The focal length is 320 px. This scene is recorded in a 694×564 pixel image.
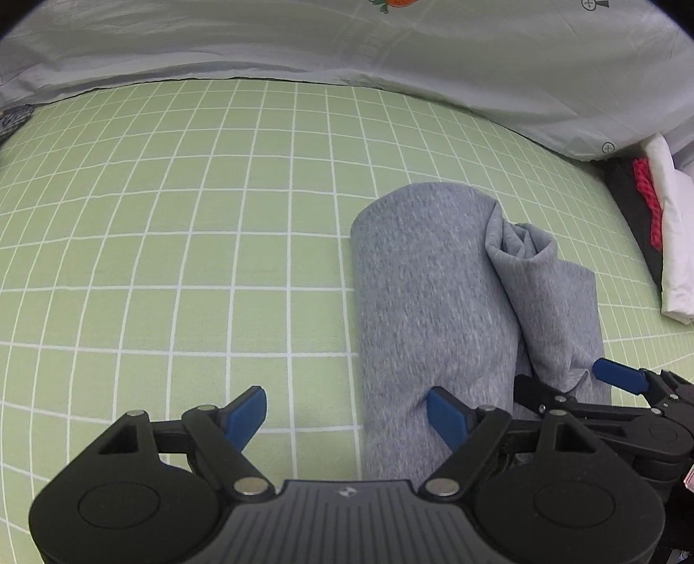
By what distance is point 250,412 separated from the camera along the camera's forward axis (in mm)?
114

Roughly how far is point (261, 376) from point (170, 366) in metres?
0.055

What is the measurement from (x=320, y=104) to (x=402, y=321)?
11.32 inches

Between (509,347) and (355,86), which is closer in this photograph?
(509,347)

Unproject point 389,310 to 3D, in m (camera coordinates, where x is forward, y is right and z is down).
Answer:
(0.181, 0.023, -0.003)

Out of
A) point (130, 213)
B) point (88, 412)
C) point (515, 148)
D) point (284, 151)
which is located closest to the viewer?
point (88, 412)

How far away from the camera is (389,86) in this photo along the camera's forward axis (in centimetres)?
38.4

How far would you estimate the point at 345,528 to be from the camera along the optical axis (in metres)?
0.050

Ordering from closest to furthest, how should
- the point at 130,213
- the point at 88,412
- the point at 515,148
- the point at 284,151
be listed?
the point at 88,412
the point at 130,213
the point at 284,151
the point at 515,148

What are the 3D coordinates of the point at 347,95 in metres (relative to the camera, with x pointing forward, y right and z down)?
(0.340, 0.000, -0.276)

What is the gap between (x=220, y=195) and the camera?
0.224m

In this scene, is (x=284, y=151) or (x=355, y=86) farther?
(x=355, y=86)

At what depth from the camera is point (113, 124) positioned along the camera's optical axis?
0.239m

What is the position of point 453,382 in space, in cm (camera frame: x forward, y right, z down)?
(16.1, 5.5, 3.5)

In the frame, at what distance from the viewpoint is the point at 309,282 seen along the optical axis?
212mm

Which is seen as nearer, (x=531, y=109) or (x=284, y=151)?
(x=284, y=151)

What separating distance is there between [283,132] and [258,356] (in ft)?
0.728

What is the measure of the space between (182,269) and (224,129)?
0.542ft

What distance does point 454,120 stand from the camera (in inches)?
14.89

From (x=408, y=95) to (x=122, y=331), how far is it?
45.4 cm

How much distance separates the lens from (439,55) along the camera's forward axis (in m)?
0.347

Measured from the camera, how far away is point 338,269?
0.221 metres

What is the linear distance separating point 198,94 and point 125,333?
0.297m
